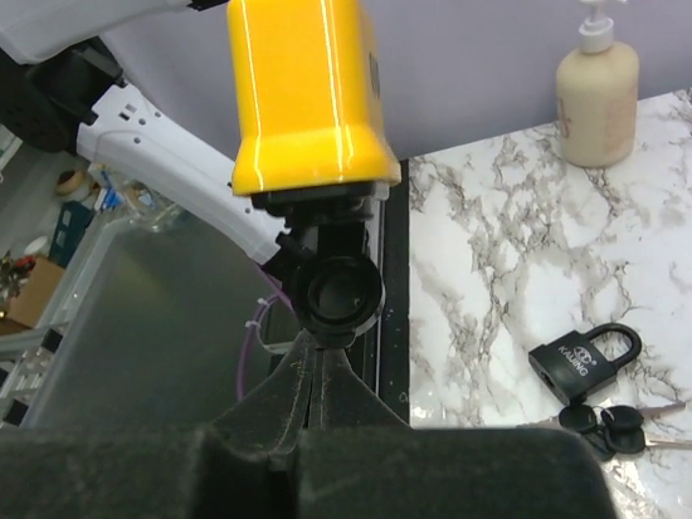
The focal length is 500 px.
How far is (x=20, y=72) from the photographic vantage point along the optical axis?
0.360 metres

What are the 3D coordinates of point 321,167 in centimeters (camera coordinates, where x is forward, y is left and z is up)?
(8.0, 0.4, 1.5)

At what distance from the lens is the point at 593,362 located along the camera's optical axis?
41.0 centimetres

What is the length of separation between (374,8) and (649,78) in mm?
362

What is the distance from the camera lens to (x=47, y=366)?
0.715m

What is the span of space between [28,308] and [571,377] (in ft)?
6.182

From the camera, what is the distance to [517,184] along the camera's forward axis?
607 mm

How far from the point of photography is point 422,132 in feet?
2.373

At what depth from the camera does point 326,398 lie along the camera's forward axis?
93 mm

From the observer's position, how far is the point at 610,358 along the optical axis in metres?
0.432

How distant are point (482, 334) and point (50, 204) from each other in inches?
111.82

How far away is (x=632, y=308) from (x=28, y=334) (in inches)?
31.83

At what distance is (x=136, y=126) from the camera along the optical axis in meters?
0.410

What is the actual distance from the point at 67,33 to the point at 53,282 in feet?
5.959

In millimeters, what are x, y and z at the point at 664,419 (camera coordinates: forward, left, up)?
(386, -253, -127)

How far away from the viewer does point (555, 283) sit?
0.501 meters

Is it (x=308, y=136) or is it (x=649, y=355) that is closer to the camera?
(x=308, y=136)

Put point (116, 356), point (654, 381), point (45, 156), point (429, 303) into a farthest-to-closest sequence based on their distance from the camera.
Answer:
1. point (45, 156)
2. point (116, 356)
3. point (429, 303)
4. point (654, 381)

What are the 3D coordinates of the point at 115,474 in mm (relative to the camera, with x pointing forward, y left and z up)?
(32, 16, -15)

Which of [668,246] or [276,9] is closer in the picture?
[276,9]

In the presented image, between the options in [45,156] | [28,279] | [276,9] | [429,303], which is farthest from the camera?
[45,156]

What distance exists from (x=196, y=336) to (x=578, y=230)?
1.561 feet

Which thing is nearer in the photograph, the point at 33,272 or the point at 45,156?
the point at 33,272
